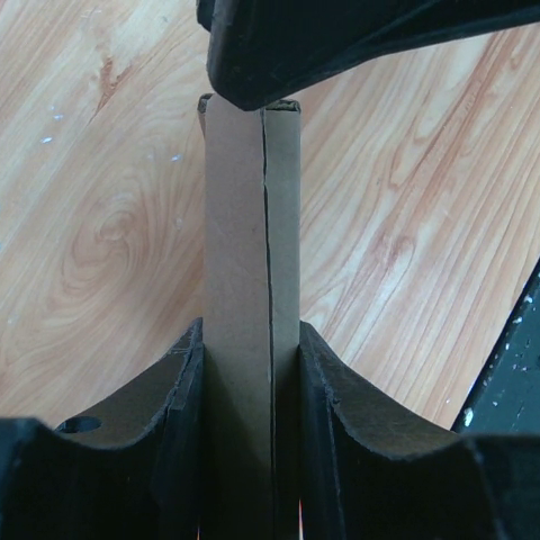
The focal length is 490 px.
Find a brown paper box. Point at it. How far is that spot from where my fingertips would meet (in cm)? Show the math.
Where the fingertips would meet: at (252, 331), depth ≈ 14.9 cm
Brown paper box: at (253, 140), depth ≈ 11.7 cm
Ahead = object depth − fingertip depth = 11.7 − 14.9 = -3.2 cm
Right of the fingertips ≈ 0.1 cm
Down from the fingertips ≈ -5.0 cm
Total distance = √(ahead² + right² + down²) = √((-3.2)² + 0.1² + (-5.0)²) = 5.9 cm
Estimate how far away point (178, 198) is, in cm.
20.5
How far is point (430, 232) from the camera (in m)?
0.214
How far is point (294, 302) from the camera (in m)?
0.117
